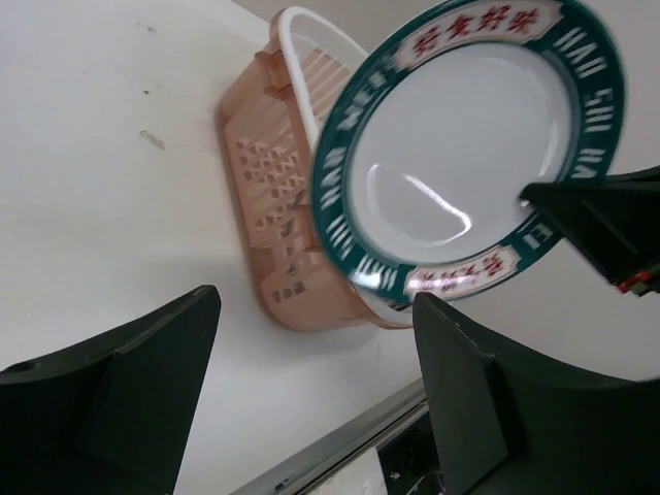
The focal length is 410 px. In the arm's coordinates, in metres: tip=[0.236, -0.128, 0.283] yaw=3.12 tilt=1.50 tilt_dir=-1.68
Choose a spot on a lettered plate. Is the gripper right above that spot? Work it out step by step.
Lettered plate: pixel (487, 98)
Where the gripper would land: (48, 400)
Offset right in the image ≈ 0.080 m
Offset up in the image ≈ 0.141 m
Image right, in the arm's axes = (cos(yaw), sin(yaw)) = (cos(3.12), sin(3.12)) = (-1.000, 0.022)
Image up, in the arm's axes = (-sin(yaw), cos(yaw)) = (-0.022, -1.000)
Move = offset right × image right + offset up × image up = 0.080 × (-1.000, 0.022) + 0.141 × (-0.022, -1.000) = (-0.083, -0.139) m
New position = tip + move = (0.236, -0.128) + (-0.083, -0.139) = (0.153, -0.267) m
Distance to move = √((-0.083)² + (-0.139)²) = 0.162 m
Lined up (within 0.02 m)? 0.162 ≥ 0.02, so no
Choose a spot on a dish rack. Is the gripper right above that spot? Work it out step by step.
Dish rack: pixel (278, 103)
Where the gripper would land: (48, 400)
Offset right in the image ≈ 0.077 m
Offset up in the image ≈ 0.303 m
Image right, in the arm's axes = (cos(yaw), sin(yaw)) = (cos(3.12), sin(3.12)) = (-1.000, 0.022)
Image up, in the arm's axes = (-sin(yaw), cos(yaw)) = (-0.022, -1.000)
Move = offset right × image right + offset up × image up = 0.077 × (-1.000, 0.022) + 0.303 × (-0.022, -1.000) = (-0.084, -0.301) m
New position = tip + move = (0.236, -0.128) + (-0.084, -0.301) = (0.152, -0.429) m
Distance to move = √((-0.084)² + (-0.301)²) = 0.313 m
Lined up (within 0.02 m)? 0.313 ≥ 0.02, so no
